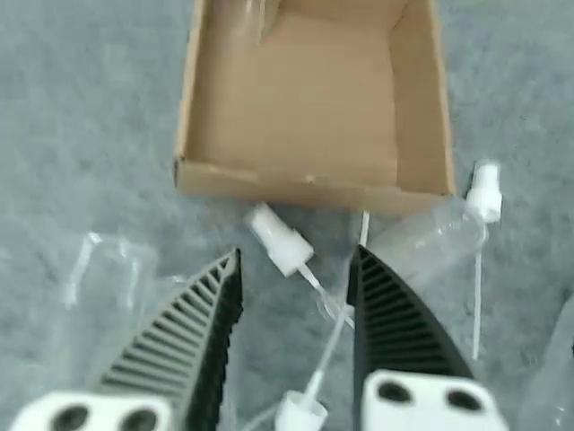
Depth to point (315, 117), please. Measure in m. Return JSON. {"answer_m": 0.296}
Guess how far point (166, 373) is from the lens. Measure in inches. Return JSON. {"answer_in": 3.4}
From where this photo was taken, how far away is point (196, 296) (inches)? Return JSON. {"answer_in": 4.3}
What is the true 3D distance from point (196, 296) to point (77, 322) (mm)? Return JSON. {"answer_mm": 148}
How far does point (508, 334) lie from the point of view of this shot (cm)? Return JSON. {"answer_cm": 28.2}
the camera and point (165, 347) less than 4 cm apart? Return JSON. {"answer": false}
